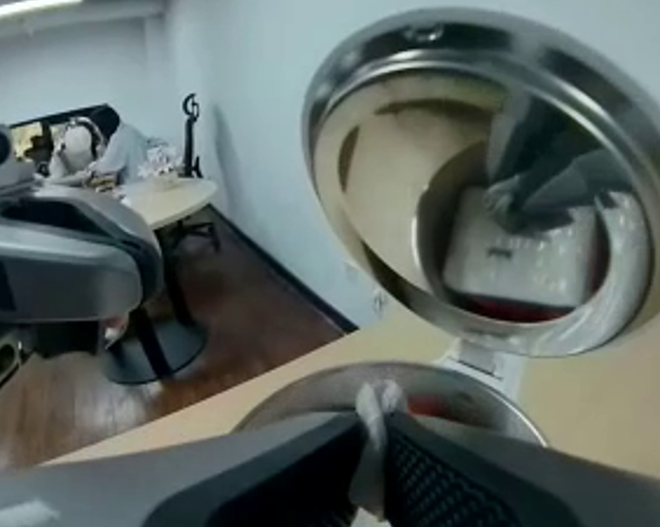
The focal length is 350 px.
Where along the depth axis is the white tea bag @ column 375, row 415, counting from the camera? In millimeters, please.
107
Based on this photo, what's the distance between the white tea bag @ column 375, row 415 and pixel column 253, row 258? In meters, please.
2.498
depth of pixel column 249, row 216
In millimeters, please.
2459
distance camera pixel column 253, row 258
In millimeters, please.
2540
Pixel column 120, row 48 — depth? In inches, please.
155.3
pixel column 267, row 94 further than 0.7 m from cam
Yes.
